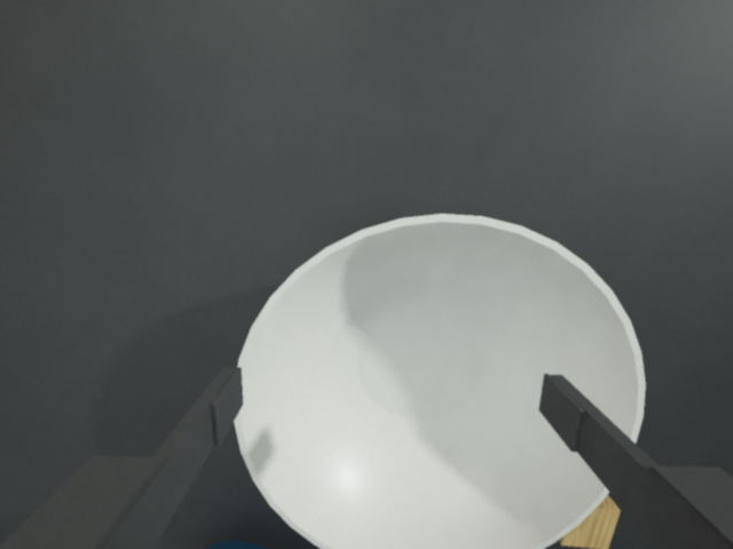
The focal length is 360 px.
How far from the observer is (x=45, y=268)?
20.7 centimetres

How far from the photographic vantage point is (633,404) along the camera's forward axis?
161mm

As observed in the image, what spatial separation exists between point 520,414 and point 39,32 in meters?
0.321

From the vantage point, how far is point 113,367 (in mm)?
221

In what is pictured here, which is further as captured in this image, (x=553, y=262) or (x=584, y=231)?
(x=584, y=231)

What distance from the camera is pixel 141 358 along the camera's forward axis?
220 mm

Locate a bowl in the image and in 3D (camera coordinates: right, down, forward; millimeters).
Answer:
(433,387), at (40, 68, 218)

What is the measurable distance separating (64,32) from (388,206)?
182mm

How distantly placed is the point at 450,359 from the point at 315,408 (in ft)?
0.273

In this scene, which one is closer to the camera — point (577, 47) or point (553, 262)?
point (553, 262)

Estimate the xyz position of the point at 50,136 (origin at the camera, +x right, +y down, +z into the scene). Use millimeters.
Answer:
(-165, -72, 190)

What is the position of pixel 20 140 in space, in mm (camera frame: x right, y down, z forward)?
(-182, -71, 191)

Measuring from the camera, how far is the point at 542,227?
0.199 m

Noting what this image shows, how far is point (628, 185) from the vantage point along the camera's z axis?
193mm

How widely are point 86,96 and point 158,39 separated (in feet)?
0.158

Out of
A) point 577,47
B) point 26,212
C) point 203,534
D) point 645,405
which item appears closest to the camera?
point 577,47

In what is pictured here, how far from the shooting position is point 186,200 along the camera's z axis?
197mm

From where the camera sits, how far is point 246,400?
166 mm
